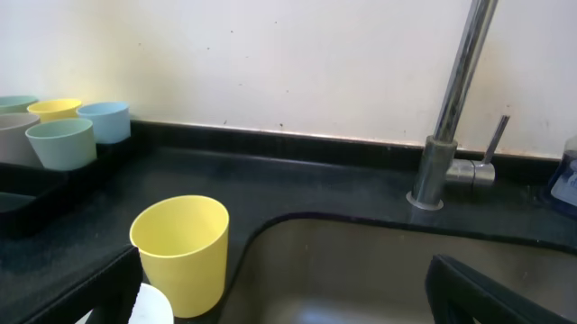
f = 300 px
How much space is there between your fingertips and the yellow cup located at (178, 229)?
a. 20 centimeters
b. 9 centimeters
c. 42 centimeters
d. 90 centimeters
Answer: a
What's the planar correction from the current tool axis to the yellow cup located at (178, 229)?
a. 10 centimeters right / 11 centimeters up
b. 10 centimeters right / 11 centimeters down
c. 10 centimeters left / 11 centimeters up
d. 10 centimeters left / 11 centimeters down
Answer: d
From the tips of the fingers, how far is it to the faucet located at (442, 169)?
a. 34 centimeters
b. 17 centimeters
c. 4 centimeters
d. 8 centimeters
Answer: a
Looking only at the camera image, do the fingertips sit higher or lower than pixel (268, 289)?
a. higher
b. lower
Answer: a
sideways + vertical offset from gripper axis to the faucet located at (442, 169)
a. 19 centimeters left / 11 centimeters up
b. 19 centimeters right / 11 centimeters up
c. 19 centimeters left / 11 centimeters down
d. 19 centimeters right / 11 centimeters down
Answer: d
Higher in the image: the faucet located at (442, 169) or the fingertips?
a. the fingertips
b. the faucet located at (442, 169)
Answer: b
